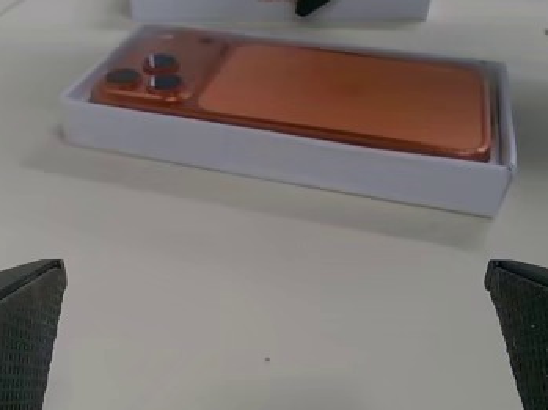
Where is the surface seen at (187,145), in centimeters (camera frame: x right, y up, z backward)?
(-3.4, 2.3, -24.4)

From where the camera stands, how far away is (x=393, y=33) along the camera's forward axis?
37.2 cm

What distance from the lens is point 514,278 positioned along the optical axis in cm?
9.8

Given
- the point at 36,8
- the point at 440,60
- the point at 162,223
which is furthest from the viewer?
the point at 36,8

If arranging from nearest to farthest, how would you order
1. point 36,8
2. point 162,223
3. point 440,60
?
point 162,223 < point 440,60 < point 36,8

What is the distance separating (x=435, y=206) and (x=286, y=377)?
9.8cm

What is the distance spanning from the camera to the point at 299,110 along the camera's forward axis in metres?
0.246

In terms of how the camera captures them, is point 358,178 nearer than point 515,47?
Yes

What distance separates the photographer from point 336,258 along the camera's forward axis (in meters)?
0.205

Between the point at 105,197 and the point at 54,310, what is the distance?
0.137m

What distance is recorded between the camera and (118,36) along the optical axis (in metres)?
0.355

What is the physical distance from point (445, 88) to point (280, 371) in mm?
154

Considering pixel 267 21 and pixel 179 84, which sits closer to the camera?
pixel 179 84

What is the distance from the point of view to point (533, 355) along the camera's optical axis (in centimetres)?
9.3

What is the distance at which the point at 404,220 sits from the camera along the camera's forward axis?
0.223 metres

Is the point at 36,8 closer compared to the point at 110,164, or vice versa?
the point at 110,164

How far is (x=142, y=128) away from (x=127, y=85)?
0.021 meters

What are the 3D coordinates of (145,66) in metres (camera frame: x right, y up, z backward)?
(-0.055, 0.059, -0.264)

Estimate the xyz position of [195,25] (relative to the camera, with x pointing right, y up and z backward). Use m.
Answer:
(-0.048, 0.109, -0.380)

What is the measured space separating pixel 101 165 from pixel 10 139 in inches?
1.85

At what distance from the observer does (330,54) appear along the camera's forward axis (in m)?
0.294

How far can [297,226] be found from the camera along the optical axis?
218 mm
